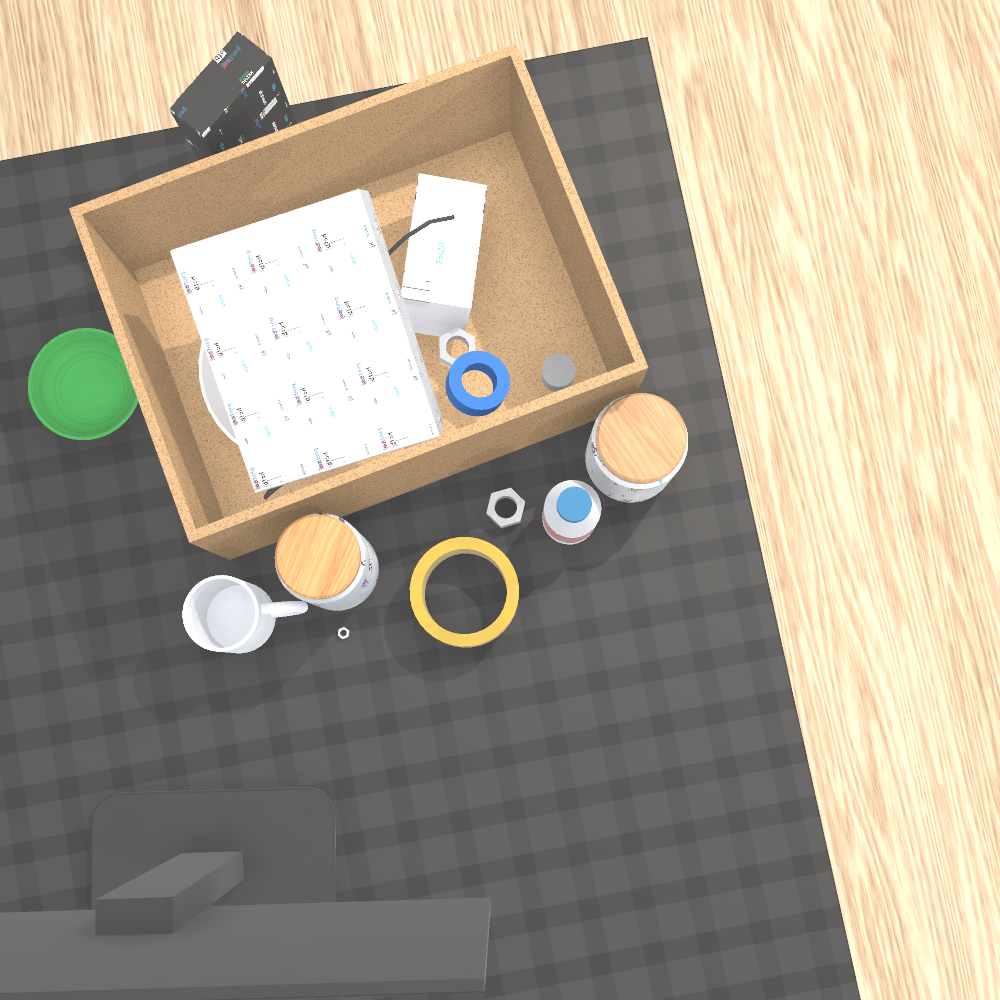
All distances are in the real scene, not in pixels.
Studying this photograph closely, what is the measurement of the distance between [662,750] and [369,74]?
56.08 inches

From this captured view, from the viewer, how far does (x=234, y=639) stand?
131.0 centimetres

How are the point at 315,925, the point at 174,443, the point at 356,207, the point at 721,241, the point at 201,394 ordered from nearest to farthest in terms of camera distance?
the point at 315,925 → the point at 356,207 → the point at 174,443 → the point at 201,394 → the point at 721,241

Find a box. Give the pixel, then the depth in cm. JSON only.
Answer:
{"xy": [309, 340], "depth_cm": 114.8}

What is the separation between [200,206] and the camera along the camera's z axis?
1266 mm

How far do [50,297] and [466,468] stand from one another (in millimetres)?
429

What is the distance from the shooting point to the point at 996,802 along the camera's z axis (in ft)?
7.133

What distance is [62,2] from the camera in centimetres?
234.2

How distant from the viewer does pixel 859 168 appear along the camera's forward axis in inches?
90.54

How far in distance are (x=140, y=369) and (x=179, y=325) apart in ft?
0.572

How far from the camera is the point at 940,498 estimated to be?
2.233 m

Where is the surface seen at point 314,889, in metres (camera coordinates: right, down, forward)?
(-0.166, 0.348, 1.276)

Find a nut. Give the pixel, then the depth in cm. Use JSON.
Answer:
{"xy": [454, 336], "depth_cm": 128.6}

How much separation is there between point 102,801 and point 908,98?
67.63 inches

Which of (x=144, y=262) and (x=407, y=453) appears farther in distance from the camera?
(x=144, y=262)

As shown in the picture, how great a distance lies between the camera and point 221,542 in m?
1.212

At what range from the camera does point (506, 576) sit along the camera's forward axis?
1.271m

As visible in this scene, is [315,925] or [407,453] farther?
[407,453]

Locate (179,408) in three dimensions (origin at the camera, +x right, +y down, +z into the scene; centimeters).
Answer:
(-29.4, -8.4, 130.9)
